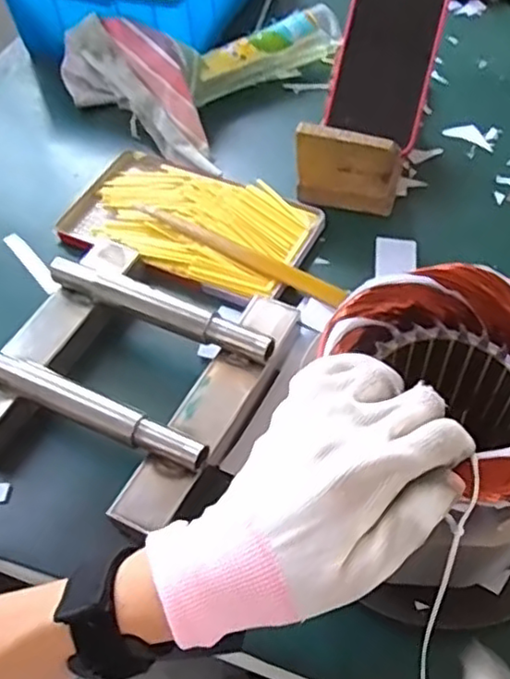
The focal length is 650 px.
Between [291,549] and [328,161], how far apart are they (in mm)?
391

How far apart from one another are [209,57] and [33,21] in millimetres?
184

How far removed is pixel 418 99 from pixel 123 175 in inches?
10.39

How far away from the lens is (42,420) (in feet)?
1.53

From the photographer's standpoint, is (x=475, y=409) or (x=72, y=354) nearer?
(x=475, y=409)

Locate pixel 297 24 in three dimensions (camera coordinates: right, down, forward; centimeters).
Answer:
(4.5, -29.8, 69.6)

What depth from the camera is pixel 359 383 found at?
0.27 metres

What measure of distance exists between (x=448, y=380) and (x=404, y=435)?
127 millimetres

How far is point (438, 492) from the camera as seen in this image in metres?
0.25

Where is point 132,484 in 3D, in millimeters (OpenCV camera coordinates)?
(-77, 92, 406)

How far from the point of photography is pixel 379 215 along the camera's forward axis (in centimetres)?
58.2

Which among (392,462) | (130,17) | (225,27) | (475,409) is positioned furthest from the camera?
(225,27)

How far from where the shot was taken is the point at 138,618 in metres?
0.26

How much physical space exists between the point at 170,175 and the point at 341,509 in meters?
0.43

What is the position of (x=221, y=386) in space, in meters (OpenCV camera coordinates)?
(-0.023, 0.035, 0.454)

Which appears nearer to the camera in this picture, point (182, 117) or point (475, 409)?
point (475, 409)

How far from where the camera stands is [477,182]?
0.60 metres

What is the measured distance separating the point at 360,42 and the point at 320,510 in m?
0.48

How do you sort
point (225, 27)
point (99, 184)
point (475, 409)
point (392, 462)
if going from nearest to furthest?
point (392, 462), point (475, 409), point (99, 184), point (225, 27)

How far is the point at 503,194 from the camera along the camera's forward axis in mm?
585

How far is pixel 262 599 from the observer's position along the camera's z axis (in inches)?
9.88

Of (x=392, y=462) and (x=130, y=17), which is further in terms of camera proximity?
(x=130, y=17)

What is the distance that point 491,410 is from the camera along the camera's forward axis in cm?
36.1
